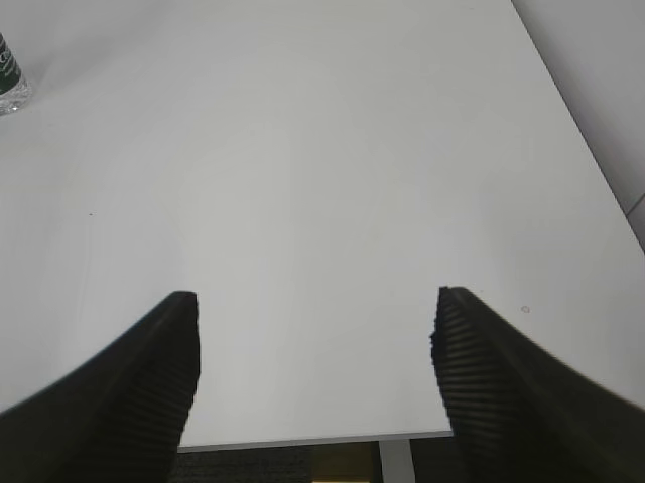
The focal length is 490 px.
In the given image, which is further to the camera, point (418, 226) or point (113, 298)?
point (418, 226)

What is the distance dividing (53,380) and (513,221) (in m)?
0.377

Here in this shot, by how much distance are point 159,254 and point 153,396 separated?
1.066 ft

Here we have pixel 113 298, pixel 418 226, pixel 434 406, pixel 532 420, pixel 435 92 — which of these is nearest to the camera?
pixel 532 420

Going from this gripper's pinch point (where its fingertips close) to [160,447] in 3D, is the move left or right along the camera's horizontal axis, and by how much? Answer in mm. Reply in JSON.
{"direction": "left", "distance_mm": 30}

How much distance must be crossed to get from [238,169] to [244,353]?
17.6 centimetres

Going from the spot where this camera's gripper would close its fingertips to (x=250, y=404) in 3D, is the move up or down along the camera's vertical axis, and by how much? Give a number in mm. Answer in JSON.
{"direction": "down", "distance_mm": 97}

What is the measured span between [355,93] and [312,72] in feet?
0.179

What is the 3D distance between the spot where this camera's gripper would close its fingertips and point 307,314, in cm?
25.6

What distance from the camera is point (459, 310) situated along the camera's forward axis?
0.103 meters

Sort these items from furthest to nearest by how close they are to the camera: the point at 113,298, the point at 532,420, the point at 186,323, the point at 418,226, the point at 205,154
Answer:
the point at 205,154 → the point at 418,226 → the point at 113,298 → the point at 186,323 → the point at 532,420

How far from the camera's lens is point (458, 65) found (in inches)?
21.94

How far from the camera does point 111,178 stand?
17.50 inches

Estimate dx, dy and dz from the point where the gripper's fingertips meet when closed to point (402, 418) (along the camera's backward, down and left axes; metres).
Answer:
(-0.212, 0.106, -0.053)

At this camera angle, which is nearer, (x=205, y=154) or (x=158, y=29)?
(x=205, y=154)

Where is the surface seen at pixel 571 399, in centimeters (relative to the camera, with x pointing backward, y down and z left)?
(-7.3, 2.6, -3.6)

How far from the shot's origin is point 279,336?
0.362m

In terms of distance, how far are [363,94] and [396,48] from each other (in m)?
0.091

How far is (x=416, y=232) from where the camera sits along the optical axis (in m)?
0.422

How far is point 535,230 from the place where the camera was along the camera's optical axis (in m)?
0.428

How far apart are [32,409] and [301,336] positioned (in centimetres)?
29.7

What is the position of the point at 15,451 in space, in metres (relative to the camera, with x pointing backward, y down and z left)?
(-0.061, 0.028, 0.038)

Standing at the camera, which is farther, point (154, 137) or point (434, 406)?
point (154, 137)

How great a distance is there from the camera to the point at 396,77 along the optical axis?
1.774 feet

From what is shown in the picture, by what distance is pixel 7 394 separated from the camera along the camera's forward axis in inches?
13.09

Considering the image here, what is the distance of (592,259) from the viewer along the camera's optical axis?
41.4 cm

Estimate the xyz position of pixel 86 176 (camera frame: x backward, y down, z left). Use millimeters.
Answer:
(-445, -41, 213)
